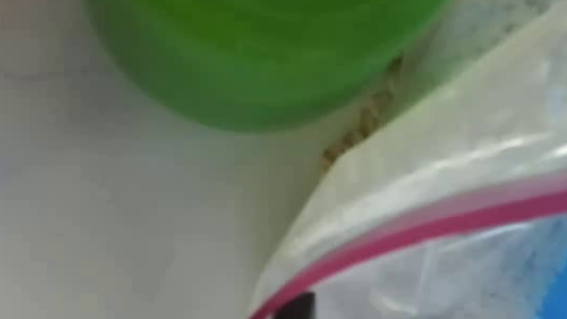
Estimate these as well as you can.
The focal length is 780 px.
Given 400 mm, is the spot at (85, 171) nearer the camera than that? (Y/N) Y.
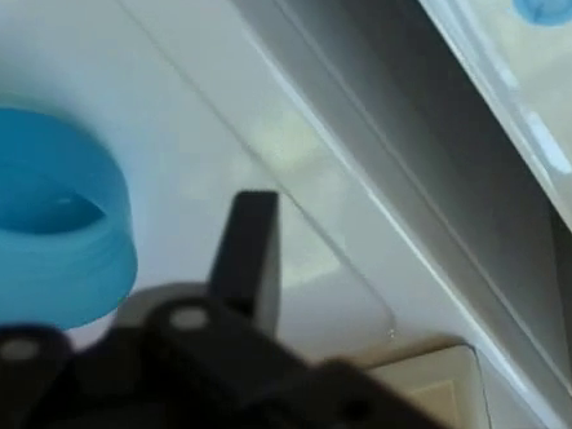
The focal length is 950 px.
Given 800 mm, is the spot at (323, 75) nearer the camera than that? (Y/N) Y.
